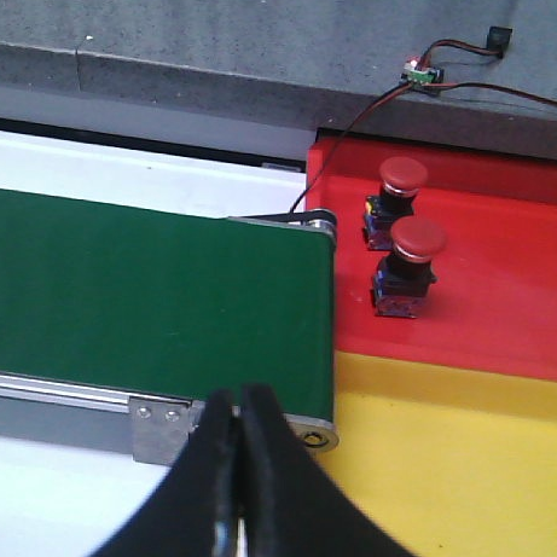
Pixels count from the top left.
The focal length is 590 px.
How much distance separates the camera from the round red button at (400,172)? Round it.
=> Roughly 47 cm from the viewpoint.
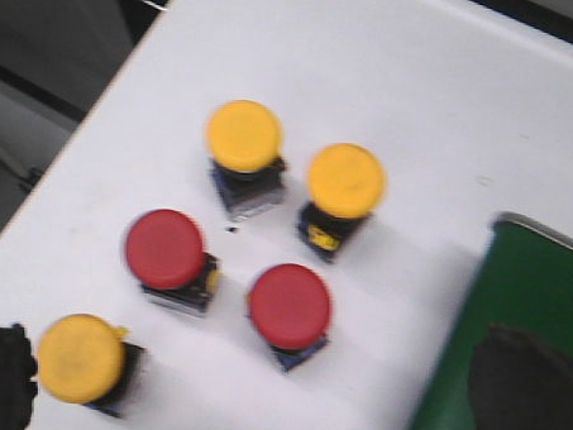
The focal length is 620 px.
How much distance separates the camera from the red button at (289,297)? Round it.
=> Roughly 27 cm from the viewpoint.
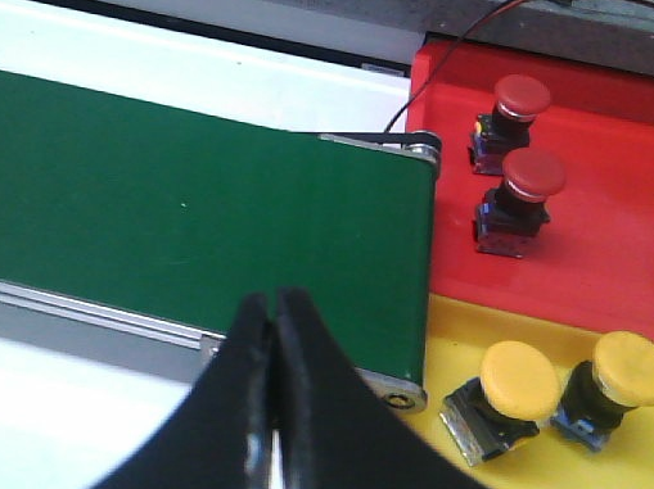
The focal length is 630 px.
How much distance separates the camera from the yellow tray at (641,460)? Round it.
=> Roughly 36 cm from the viewpoint.
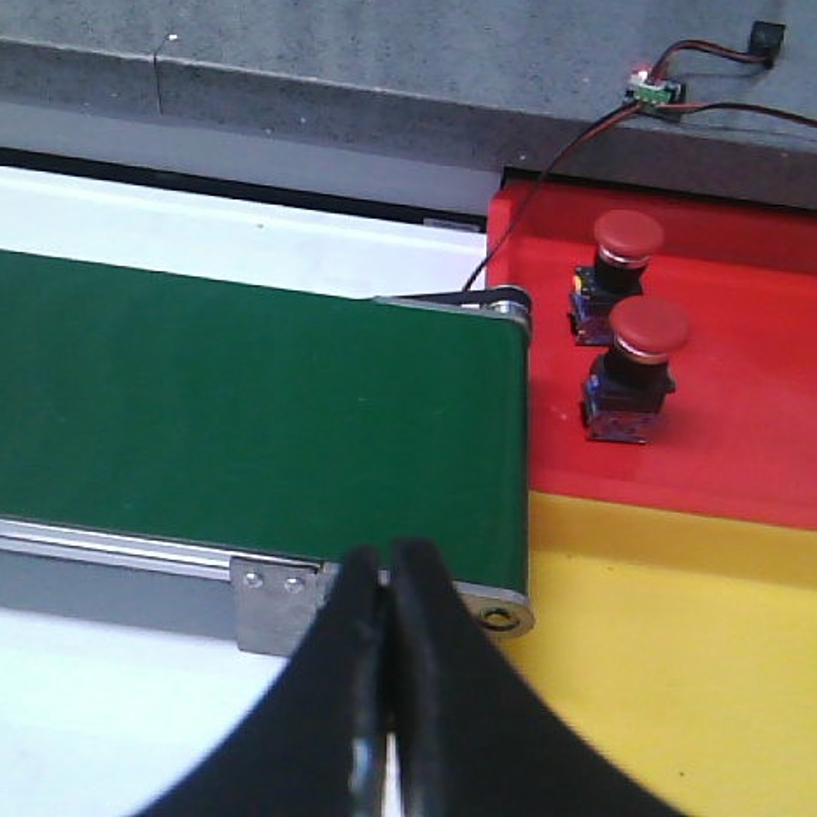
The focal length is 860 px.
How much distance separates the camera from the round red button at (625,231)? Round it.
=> Roughly 47 cm from the viewpoint.
